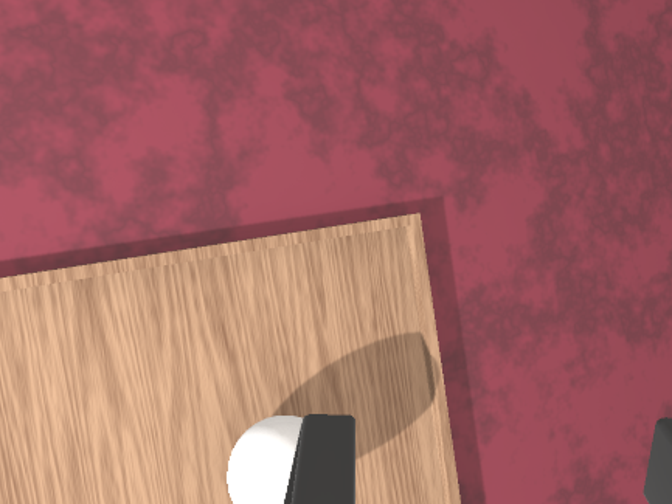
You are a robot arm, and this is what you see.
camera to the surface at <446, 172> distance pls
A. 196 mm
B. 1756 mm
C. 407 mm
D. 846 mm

C. 407 mm

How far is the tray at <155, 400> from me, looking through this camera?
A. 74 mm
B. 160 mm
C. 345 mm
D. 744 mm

C. 345 mm

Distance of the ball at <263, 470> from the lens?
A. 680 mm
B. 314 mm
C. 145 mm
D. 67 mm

B. 314 mm

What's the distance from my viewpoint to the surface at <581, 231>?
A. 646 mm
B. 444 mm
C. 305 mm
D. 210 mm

B. 444 mm

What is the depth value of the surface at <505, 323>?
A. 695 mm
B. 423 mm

B. 423 mm

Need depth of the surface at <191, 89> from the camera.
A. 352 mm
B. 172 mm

A. 352 mm

